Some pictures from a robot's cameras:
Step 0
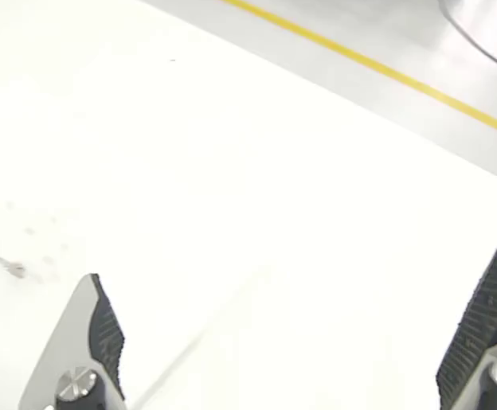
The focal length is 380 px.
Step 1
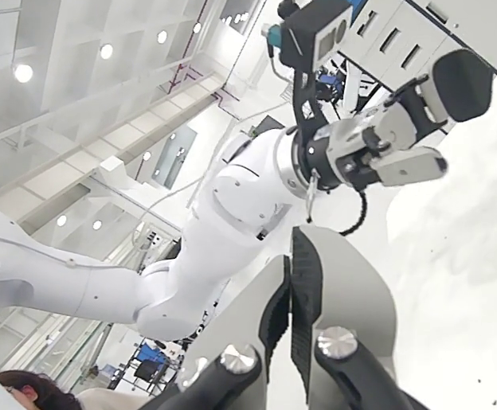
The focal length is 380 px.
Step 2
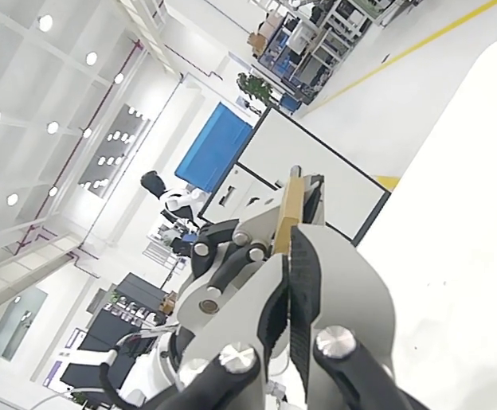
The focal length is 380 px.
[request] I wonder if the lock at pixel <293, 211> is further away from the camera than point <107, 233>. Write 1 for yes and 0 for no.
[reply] 0
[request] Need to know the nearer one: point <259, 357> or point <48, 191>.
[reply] point <259, 357>
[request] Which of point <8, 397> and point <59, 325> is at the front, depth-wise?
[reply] point <8, 397>
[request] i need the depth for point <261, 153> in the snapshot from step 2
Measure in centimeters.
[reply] 204.7
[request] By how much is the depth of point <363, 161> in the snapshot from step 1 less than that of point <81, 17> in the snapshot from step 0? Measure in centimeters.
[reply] 17.0
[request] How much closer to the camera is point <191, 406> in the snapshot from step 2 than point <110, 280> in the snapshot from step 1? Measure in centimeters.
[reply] 48.9
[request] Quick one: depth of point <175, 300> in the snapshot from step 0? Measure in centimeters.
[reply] 25.0
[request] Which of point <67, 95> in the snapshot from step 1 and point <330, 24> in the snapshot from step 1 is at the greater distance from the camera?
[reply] point <67, 95> in the snapshot from step 1
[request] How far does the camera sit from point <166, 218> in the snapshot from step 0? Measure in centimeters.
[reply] 29.4
